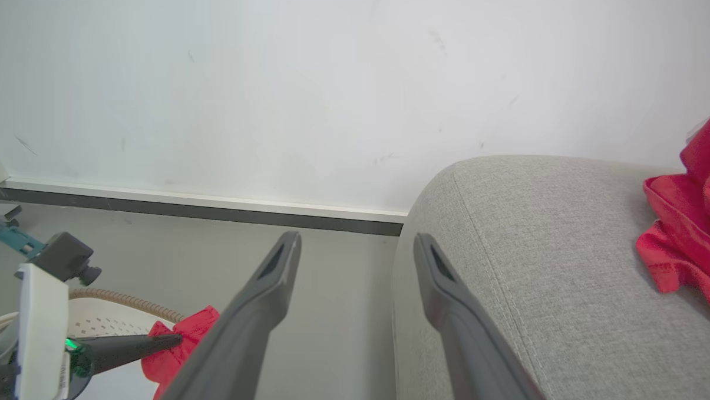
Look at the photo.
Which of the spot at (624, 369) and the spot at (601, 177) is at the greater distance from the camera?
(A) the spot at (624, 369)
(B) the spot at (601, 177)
B
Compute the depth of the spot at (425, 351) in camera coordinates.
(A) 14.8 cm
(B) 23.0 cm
B
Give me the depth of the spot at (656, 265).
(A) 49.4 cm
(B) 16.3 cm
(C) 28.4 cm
B
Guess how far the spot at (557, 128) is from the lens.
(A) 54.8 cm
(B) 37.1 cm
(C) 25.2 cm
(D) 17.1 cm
A
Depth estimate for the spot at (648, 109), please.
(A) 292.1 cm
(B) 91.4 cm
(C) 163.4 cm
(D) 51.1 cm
D
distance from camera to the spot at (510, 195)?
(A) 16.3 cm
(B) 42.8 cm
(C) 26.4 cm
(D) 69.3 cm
C
